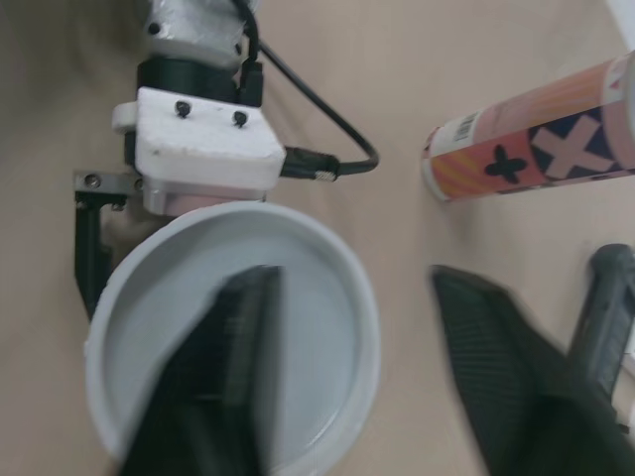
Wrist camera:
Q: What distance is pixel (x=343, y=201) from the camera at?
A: 29.0 centimetres or so.
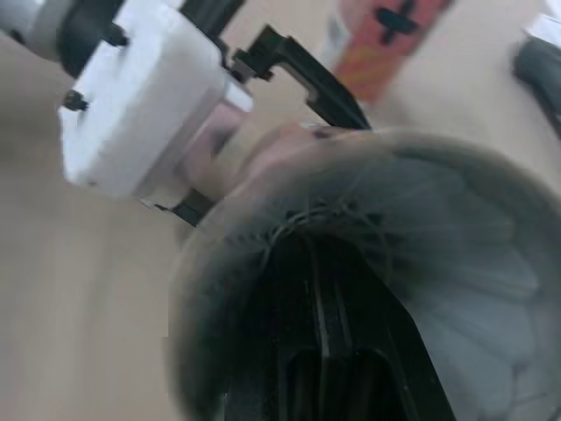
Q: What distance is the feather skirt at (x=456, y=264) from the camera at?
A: 8.6 centimetres or so.
